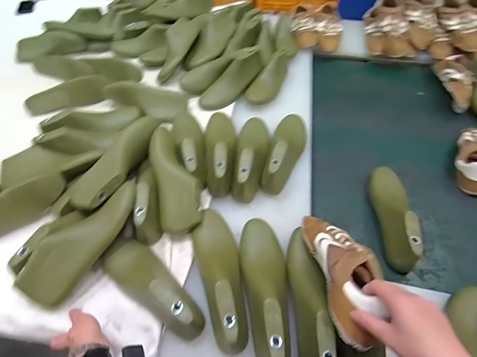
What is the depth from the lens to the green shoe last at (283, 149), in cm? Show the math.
Opposite edges: (301, 117), (263, 191)
Actual size across the view: about 20.1 cm
Size in pixels = sqrt((301 - 263)^2 + (191 - 117)^2) = 83 px
Focal length: about 290 px
Depth = focal length * actual size / size in pixels = 290 * 20.1 / 83 = 70.2 cm
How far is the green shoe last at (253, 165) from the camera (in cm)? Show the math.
Opposite edges: (258, 117), (243, 203)
Actual size across the view: about 20.9 cm
Size in pixels = sqrt((258 - 243)^2 + (203 - 117)^2) = 87 px
Depth = focal length * actual size / size in pixels = 290 * 20.9 / 87 = 69.7 cm
